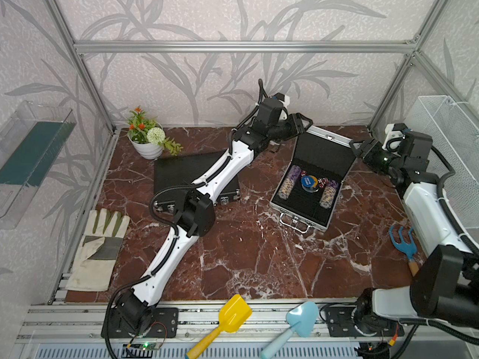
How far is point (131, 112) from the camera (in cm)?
102.8
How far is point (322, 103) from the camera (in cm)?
118.9
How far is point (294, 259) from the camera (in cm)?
86.4
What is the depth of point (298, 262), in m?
0.86
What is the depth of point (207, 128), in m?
1.23
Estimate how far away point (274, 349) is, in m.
0.69
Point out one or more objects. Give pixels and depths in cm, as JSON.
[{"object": "yellow toy shovel", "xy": [233, 315], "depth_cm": 76.2}, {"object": "potted plant white pot", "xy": [147, 136], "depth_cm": 99.5}]
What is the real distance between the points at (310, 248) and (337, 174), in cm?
28.6
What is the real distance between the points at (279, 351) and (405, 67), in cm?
101.7
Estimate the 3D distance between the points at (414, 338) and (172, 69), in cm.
111.2
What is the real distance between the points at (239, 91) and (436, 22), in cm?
69.5
